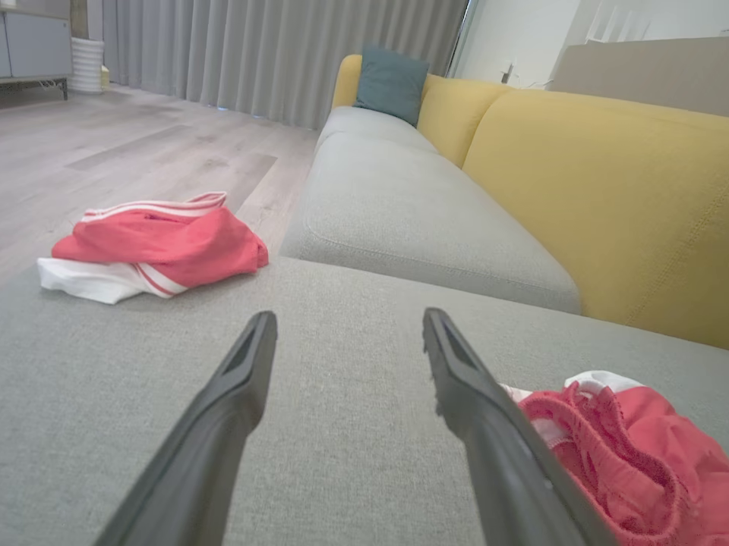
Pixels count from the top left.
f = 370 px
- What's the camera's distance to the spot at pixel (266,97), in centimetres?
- Looking through the camera, the spot at pixel (266,97) is about 342.2 cm away.
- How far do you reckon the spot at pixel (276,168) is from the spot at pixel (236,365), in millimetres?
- The real-world distance between the spot at pixel (276,168) and the spot at pixel (236,365) is approximately 2163 mm.
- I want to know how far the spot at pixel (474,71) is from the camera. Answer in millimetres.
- The spot at pixel (474,71) lies at roughly 2661 mm from the camera.
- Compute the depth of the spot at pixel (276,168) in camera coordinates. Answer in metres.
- The distance between the lens and the spot at pixel (276,168) is 2.107 m.
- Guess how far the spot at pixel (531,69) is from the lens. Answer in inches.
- In this image, the depth of the spot at pixel (531,69) is roughly 74.3 in.
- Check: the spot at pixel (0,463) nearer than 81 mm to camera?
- No
